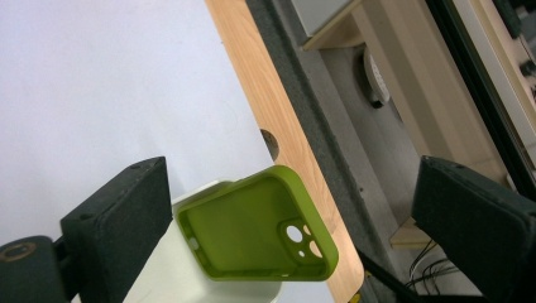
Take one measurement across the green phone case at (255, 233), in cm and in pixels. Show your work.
True span ≈ 7.6 cm
Endpoints: (232, 182), (277, 279)
Apparent span = sqrt((277 - 232)^2 + (279 - 182)^2) = 107 px
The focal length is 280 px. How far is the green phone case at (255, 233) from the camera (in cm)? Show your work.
Depth = focal length * true span / apparent span = 280 * 7.6 / 107 = 19.9 cm
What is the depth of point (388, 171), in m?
1.672
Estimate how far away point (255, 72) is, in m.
0.413
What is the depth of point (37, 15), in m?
0.247
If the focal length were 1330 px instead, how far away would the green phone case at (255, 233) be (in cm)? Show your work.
Depth = focal length * true span / apparent span = 1330 * 7.6 / 107 = 94.5 cm
